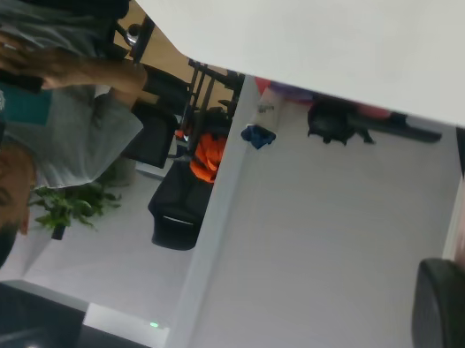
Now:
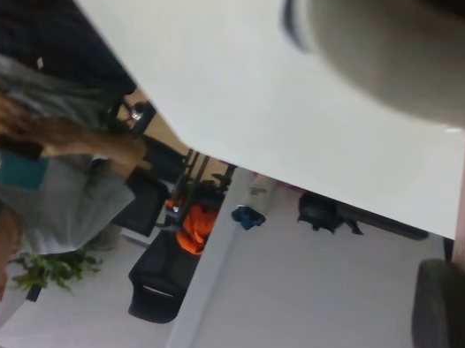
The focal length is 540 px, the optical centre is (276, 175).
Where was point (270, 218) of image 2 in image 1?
[280, 135]
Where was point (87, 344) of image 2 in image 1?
[116, 275]
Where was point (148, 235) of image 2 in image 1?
[161, 167]
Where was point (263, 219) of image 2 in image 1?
[274, 136]
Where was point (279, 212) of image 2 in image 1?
[289, 128]
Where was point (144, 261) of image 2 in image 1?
[161, 192]
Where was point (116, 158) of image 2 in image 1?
[118, 87]
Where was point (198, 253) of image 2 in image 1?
[212, 181]
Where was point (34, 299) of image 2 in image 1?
[60, 238]
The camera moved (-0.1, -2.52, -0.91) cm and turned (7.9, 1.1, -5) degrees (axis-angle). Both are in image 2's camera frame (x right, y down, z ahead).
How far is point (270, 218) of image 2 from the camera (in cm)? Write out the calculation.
Same point in image 1: (280, 135)
Lens distortion: small
With the camera's turn undone = (280, 135) rotated by (-7.9, -1.1, 5) degrees = (270, 210)
Parallax in y = 210 - 218 = -8 px, too small to triangulate
Estimated depth ≈ 154.0 cm
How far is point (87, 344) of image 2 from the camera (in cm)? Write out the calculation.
Same point in image 1: (116, 275)
Lens distortion: small
With the camera's turn undone = (116, 275) rotated by (-7.9, -1.1, 5) degrees = (87, 340)
Parallax in y = 340 - 344 = -4 px, too small to triangulate
Estimated depth ≈ 471.4 cm
